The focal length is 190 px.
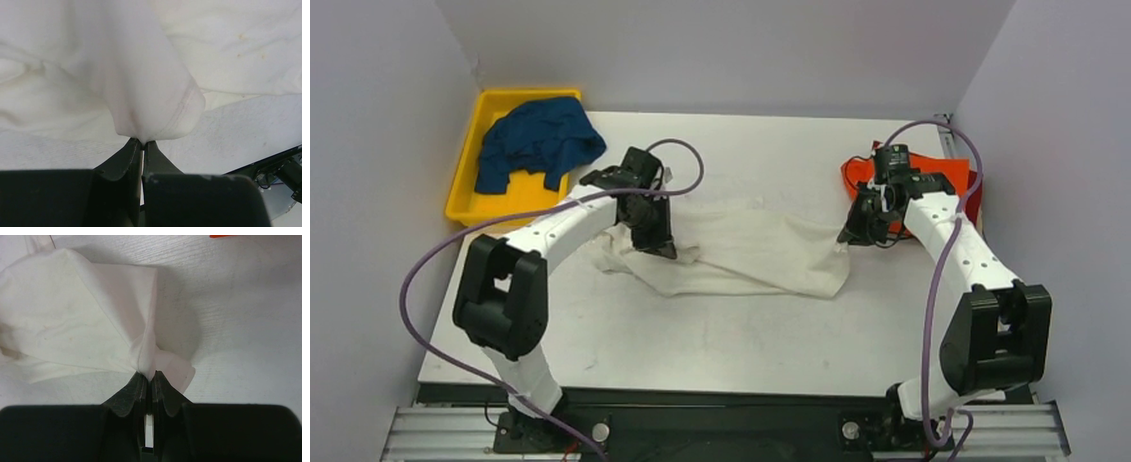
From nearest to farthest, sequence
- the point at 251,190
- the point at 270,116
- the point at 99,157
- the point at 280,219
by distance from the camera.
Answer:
1. the point at 251,190
2. the point at 99,157
3. the point at 270,116
4. the point at 280,219

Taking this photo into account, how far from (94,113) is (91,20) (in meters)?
0.097

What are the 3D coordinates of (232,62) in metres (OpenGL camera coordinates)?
(0.106, 0.068, -0.237)

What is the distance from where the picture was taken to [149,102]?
136 mm

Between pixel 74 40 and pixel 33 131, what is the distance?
0.106m

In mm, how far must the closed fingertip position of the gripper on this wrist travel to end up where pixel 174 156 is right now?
169

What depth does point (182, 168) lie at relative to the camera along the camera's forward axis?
33.3 cm

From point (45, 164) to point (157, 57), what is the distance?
7.20 inches

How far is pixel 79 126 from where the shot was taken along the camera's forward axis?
207mm

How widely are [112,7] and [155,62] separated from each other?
0.163 ft

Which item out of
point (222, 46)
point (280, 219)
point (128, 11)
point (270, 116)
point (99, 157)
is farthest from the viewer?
point (280, 219)

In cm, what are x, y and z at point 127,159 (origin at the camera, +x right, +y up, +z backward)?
(-1.1, -2.1, -8.9)

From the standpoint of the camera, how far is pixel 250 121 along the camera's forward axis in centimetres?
33.0

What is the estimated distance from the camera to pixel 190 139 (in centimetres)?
29.5

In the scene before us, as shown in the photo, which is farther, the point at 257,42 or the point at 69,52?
the point at 257,42

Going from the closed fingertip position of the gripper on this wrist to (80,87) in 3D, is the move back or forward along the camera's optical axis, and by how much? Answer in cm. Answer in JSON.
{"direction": "forward", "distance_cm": 3.0}

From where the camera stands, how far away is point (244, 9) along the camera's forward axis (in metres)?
0.200

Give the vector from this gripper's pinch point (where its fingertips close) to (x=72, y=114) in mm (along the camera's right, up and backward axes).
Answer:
(-77, 18, -47)

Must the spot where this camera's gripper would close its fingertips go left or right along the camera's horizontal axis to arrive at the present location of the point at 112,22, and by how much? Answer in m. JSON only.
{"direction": "left", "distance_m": 0.023}

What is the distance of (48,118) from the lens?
0.188m

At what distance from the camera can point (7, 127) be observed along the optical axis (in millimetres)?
178

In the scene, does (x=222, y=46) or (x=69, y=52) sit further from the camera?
(x=222, y=46)

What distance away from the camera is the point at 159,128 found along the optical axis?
137 mm

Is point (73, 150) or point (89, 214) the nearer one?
point (89, 214)

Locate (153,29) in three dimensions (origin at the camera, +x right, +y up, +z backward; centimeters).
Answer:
(0.3, 6.6, -14.3)

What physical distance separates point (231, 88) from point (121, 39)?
0.187 meters

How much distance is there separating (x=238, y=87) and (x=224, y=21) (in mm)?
103
